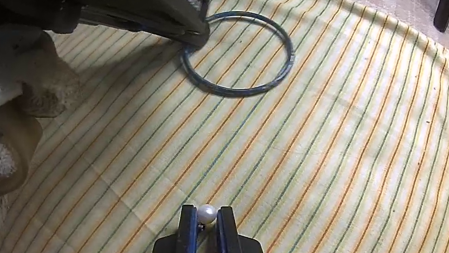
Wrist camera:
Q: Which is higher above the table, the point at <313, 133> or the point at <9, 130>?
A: point at <9, 130>
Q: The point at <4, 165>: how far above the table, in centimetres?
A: 7.0
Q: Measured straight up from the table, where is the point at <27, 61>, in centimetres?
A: 8.5
